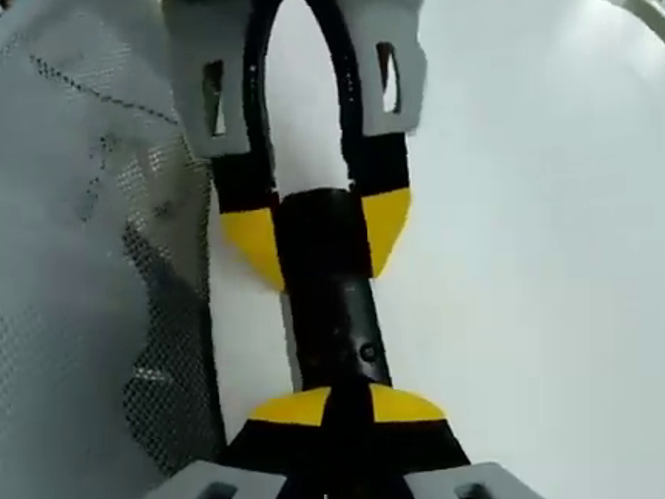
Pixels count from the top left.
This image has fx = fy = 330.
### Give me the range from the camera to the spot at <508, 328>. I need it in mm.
148 millimetres

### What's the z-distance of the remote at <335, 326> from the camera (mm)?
142 millimetres

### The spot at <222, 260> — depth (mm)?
168 millimetres

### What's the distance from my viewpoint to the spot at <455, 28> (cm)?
26.9 centimetres

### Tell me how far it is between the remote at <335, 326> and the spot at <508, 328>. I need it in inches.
3.5 inches

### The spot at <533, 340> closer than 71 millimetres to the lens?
nope

